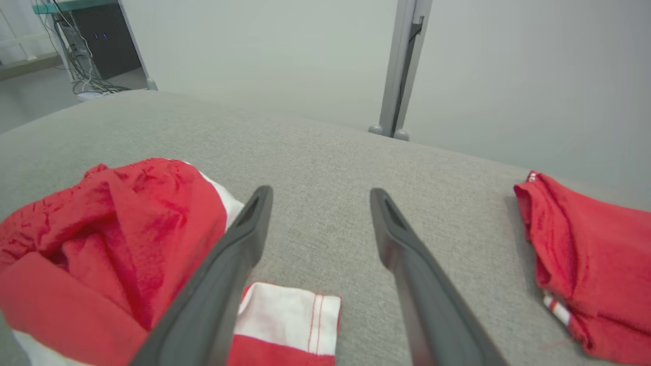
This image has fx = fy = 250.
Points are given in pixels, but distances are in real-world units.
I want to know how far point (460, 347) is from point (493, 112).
Approximately 64.4 centimeters.
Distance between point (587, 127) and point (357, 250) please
Approximately 60.5 centimeters.
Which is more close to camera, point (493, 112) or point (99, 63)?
Point (493, 112).
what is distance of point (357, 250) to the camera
Approximately 21.5 centimeters.
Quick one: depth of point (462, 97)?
Approximately 56.7 centimeters.
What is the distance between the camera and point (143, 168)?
Approximately 22.9 centimeters.
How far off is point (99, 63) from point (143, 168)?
Approximately 207.7 centimeters.
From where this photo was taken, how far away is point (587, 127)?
Approximately 48.7 centimeters.
